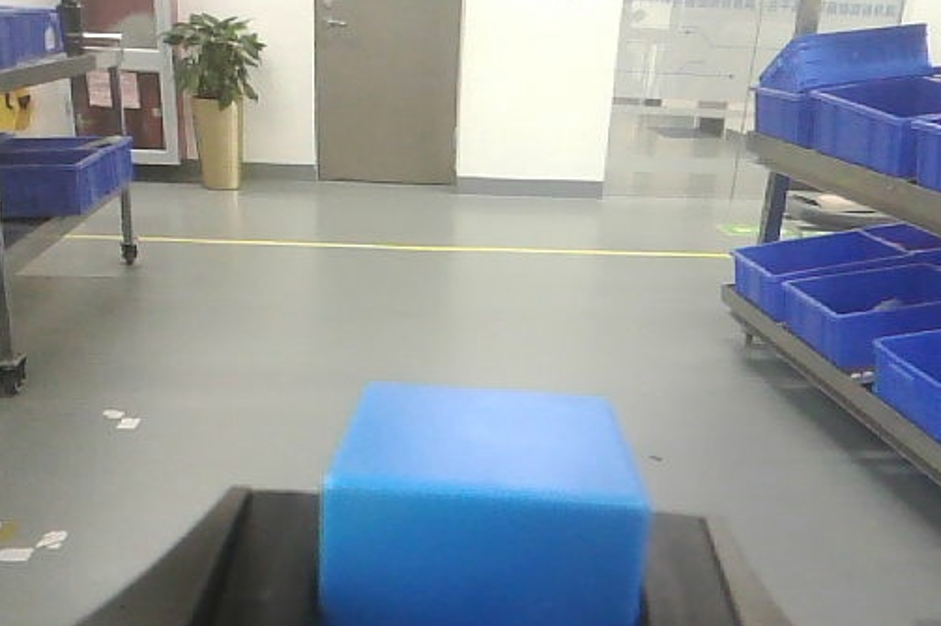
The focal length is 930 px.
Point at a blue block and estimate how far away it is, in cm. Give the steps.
Position in the image: (487, 514)
Opposite edges: (319, 568), (641, 589)
Size in the image = √((641 - 319)² + (589 - 568)²) = 323 px
True size ≈ 3.2 cm
Distance = focal length · true size / size in the image = 930 · 3.2 / 323 = 9.2 cm
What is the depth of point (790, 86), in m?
2.680
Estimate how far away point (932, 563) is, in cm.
199.6
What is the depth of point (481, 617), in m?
0.095
